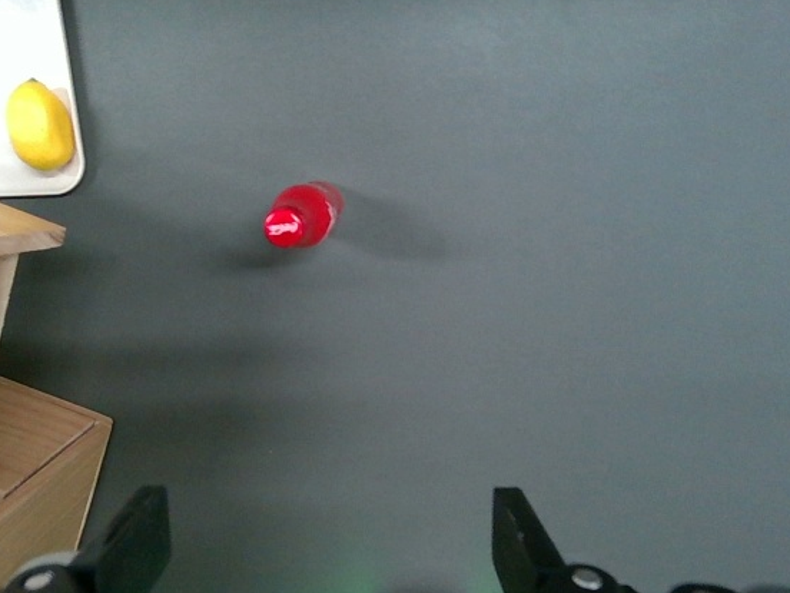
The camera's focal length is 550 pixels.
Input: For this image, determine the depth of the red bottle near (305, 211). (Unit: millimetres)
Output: 405 millimeters.
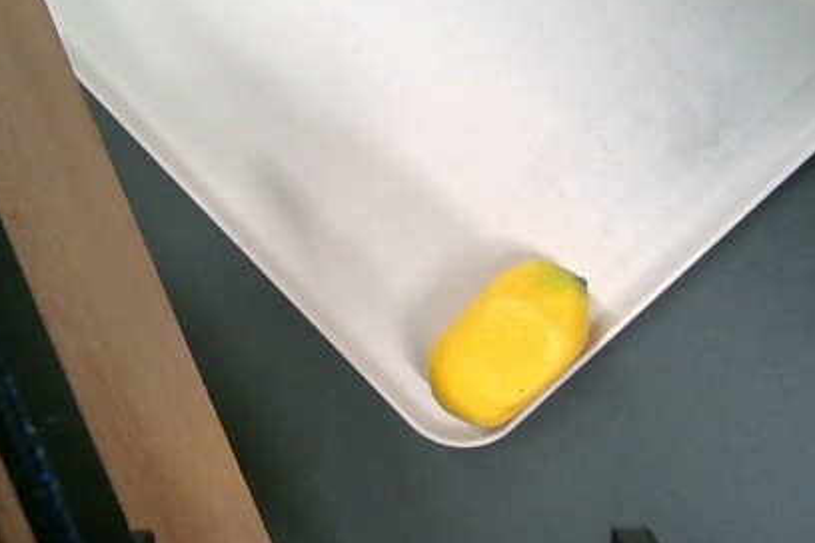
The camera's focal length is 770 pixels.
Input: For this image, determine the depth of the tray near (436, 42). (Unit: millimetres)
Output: 353 millimeters.
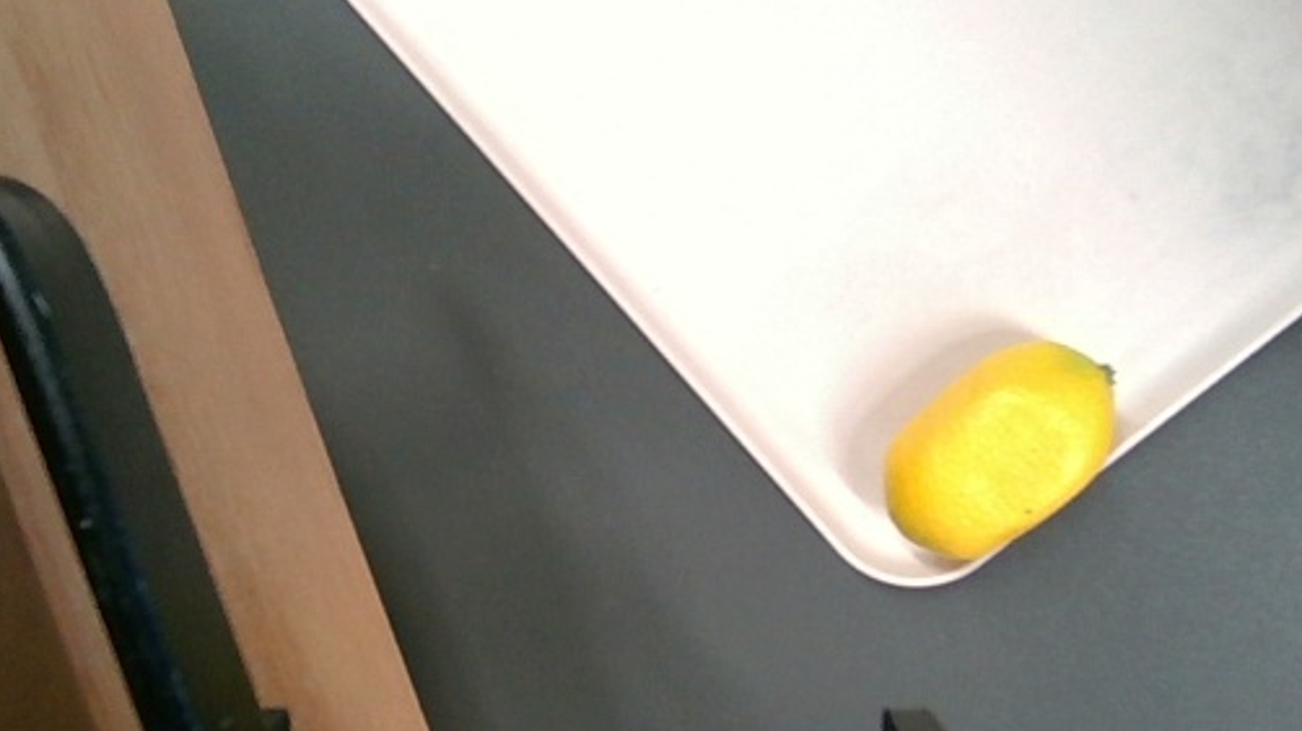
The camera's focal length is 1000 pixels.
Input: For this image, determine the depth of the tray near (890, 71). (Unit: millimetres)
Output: 344 millimeters.
